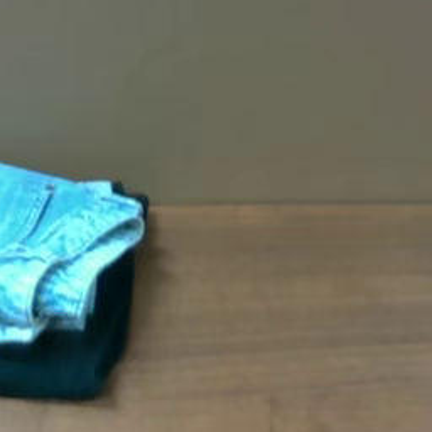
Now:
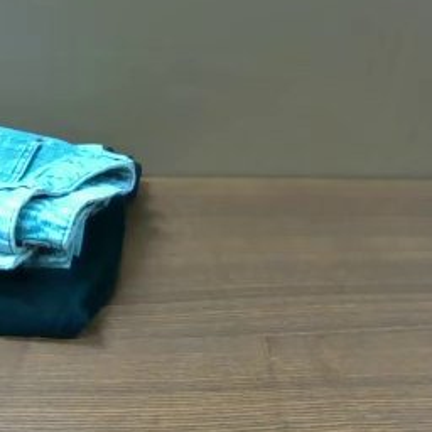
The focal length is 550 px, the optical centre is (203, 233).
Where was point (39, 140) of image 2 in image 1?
[50, 188]
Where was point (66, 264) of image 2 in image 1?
[80, 325]
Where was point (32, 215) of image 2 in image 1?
[48, 288]
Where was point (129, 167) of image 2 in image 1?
[137, 217]
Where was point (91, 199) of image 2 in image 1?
[103, 265]
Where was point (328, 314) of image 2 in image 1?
[328, 369]
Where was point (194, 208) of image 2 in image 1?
[201, 244]
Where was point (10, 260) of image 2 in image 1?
[28, 333]
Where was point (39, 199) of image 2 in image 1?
[53, 270]
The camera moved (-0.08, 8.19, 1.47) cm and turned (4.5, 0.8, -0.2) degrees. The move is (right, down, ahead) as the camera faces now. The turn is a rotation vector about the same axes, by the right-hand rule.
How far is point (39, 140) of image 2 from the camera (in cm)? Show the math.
Match in image 1: (50, 188)
Lens distortion: small
Corrected for the turn = (50, 188) rotated by (-4.5, -0.8, 0.2) degrees = (42, 231)
Shift in y = 231 - 140 = 91 px
Pixels from centre = 231 - 233 = -2 px
Depth = (focal length × move down - pixels from centre × move ahead) / shift = (550 × 8.19 - (-2) × 1.47) / 91 = (4504.5 - (-2.94)) / 91 = 4507.44 / 91 = 49.5 cm
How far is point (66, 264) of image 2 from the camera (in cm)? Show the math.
Match in image 1: (80, 325)
Lens distortion: small
Corrected for the turn = (80, 325) rotated by (-4.5, -0.8, 0.2) degrees = (69, 370)
Shift in y = 370 - 264 = 106 px
Pixels from centre = 370 - 233 = 137 px
Depth = (focal length × move down - pixels from centre × move ahead) / shift = (550 × 8.19 - 137 × 1.47) / 106 = (4504.5 - 201.39) / 106 = 4303.11 / 106 = 40.6 cm
